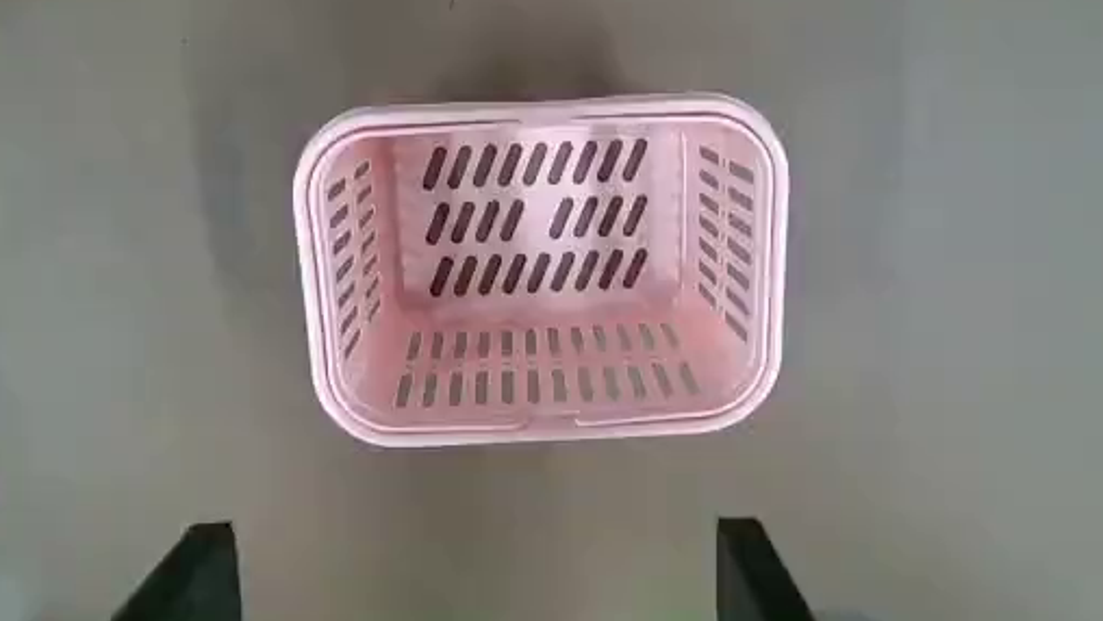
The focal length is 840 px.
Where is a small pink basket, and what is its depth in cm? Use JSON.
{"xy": [550, 270], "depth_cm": 63.2}
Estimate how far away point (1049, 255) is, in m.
0.633
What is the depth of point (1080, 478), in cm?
68.3
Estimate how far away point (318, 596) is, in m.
0.702
